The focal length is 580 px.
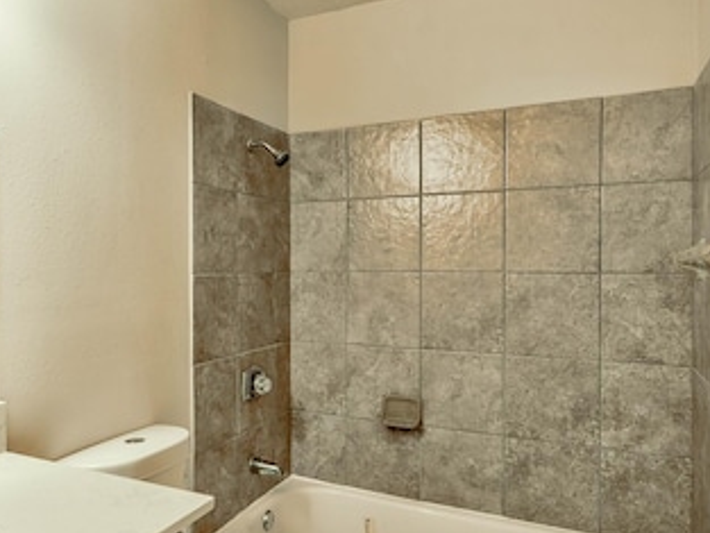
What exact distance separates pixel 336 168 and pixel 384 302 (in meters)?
0.60

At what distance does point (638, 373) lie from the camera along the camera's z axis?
2.23 m

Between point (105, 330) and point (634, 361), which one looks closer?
point (105, 330)

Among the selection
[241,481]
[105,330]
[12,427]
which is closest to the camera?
[12,427]

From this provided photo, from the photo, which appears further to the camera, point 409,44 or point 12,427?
point 409,44

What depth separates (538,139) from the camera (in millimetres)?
2307

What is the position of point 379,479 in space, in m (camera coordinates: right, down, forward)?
(0.07, 0.87, 2.47)

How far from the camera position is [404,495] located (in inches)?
96.0

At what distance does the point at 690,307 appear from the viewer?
218cm

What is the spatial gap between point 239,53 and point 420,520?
192 centimetres

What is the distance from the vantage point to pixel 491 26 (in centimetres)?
236

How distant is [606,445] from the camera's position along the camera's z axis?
7.40 feet

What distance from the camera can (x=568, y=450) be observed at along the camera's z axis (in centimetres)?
229

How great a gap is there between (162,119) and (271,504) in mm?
1502

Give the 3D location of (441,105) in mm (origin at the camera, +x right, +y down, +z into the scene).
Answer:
(303, -634, 2412)

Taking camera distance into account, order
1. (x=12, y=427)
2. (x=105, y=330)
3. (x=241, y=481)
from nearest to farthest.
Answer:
1. (x=12, y=427)
2. (x=105, y=330)
3. (x=241, y=481)

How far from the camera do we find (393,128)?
245 centimetres

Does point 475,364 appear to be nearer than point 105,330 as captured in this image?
No

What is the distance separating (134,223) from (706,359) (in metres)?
1.70

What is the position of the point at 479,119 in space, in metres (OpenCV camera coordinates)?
(0.43, -0.56, 2.36)

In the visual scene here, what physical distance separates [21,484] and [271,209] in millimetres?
1570

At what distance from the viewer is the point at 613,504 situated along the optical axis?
225 centimetres

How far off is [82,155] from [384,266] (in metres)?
1.34
